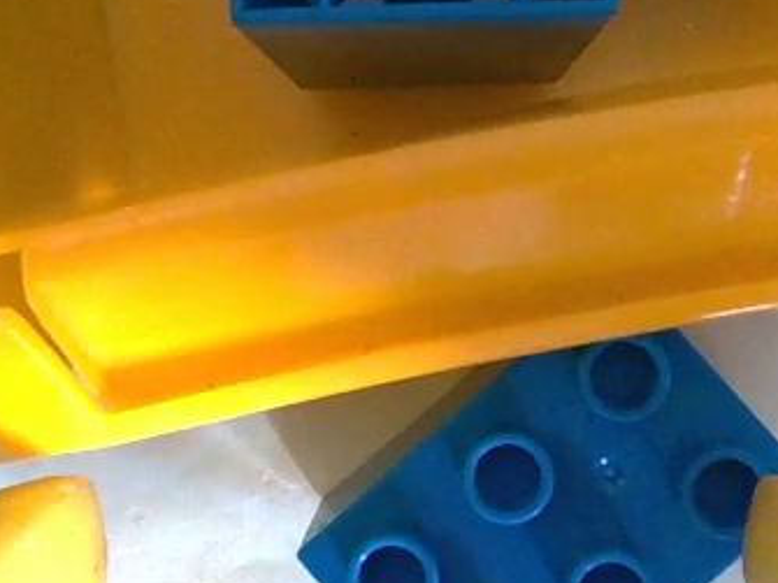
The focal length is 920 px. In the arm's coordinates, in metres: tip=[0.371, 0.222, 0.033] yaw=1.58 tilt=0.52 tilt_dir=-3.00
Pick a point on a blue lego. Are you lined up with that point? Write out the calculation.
Blue lego: at (549, 523)
Spot straight below the gripper: (432, 509)
Gap right in the picture ≈ 0.013 m
Gap up in the picture ≈ -0.001 m
Picture right, in the arm's axes = (cos(yaw), sin(yaw)) = (cos(1.58), sin(1.58)) = (-0.009, 1.000)
Picture up, in the arm's axes = (-sin(yaw), cos(yaw)) = (-1.000, -0.009)
Move = gap right × picture right + gap up × picture up = 0.013 × (-0.009, 1.000) + (-0.001) × (-1.000, -0.009) = (0.001, 0.013) m
New position = tip + move = (0.371, 0.222) + (0.001, 0.013) = (0.372, 0.235) m
Distance to move = √(0.001² + 0.013²) = 0.013 m
Lined up (within 0.02 m)? 0.013 < 0.02, so yes
